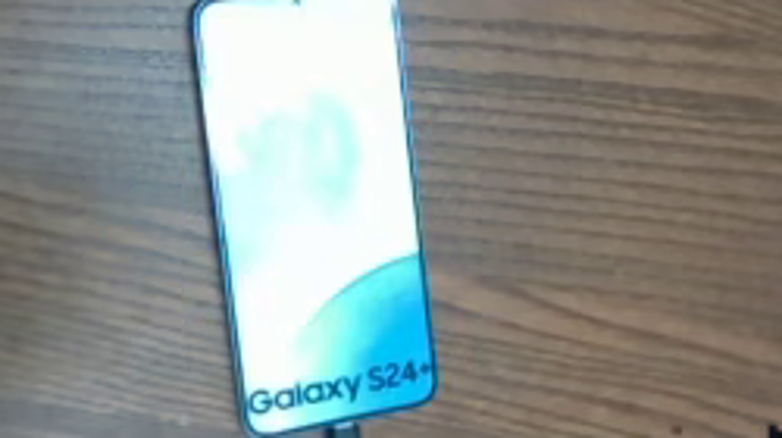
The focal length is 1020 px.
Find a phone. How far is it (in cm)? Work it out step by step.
Location: (298, 45)
Endpoints: (216, 218), (418, 197)
Apparent span = √((418 - 216)² + (218 - 197)²) = 203 px
True span ≈ 7.5 cm
Distance = focal length · true span / apparent span = 1020 · 7.5 / 203 = 37.7 cm
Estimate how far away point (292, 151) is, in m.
0.361
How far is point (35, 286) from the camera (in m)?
0.347
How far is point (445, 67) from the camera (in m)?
0.386
